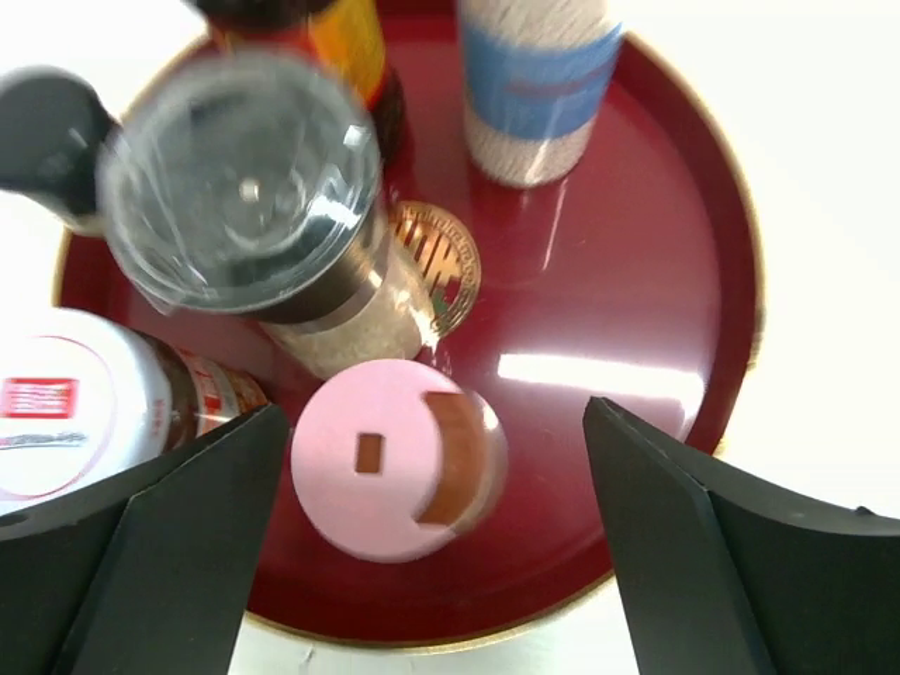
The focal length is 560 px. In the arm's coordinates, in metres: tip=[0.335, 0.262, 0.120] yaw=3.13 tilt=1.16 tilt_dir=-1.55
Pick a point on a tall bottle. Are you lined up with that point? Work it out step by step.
Tall bottle: pixel (335, 31)
Going straight down, the gripper lands at: (433, 414)
Offset right in the image ≈ -0.032 m
Offset up in the image ≈ 0.128 m
Image right, in the arm's axes = (cos(yaw), sin(yaw)) = (cos(3.13), sin(3.13)) = (-1.000, 0.012)
Image up, in the arm's axes = (-sin(yaw), cos(yaw)) = (-0.012, -1.000)
Move = offset right × image right + offset up × image up = -0.032 × (-1.000, 0.012) + 0.128 × (-0.012, -1.000) = (0.030, -0.128) m
New position = tip + move = (0.335, 0.262) + (0.030, -0.128) = (0.365, 0.134) m
Distance to move = √(0.030² + (-0.128)²) = 0.131 m
Lined up (within 0.02 m)? 0.131 ≥ 0.02, so no
